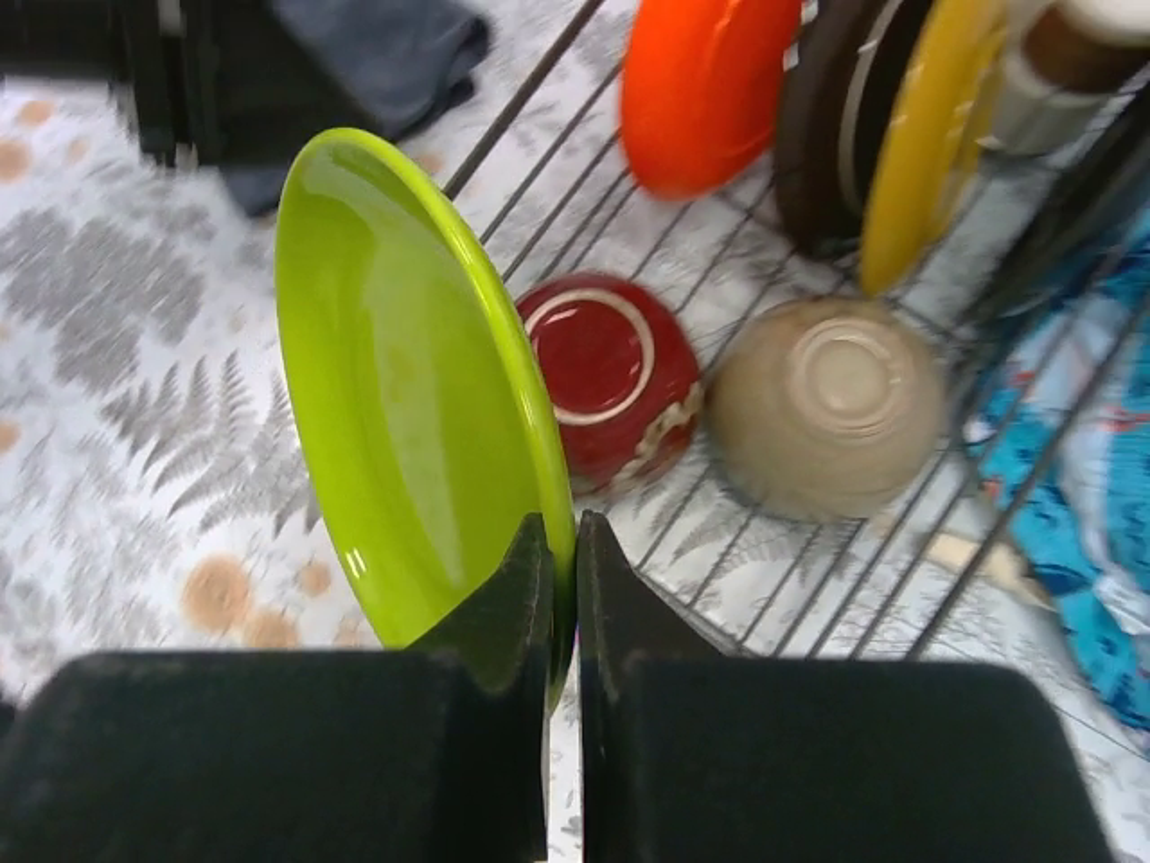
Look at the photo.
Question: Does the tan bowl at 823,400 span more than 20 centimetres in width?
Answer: No

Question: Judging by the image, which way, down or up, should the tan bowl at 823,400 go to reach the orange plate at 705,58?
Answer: Up

